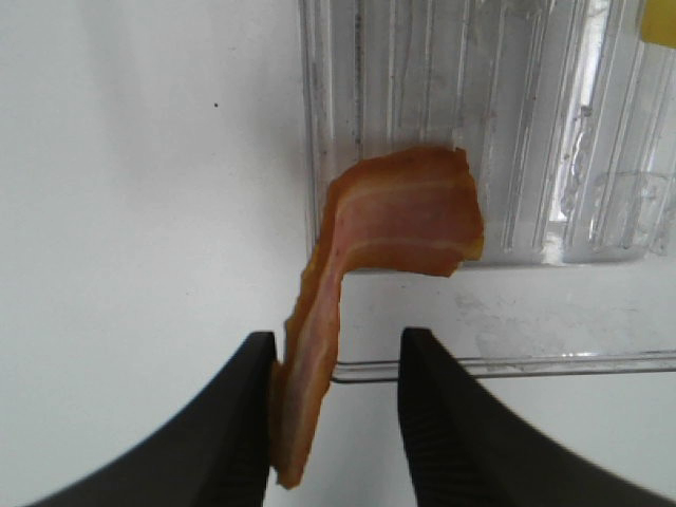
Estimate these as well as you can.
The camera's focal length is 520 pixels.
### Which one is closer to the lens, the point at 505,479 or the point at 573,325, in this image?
The point at 505,479 is nearer the lens.

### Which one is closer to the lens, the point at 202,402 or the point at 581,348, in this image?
The point at 202,402 is nearer the lens.

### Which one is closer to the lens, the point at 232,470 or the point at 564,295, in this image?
The point at 232,470 is nearer the lens.

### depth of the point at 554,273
It's 8.0 inches away.

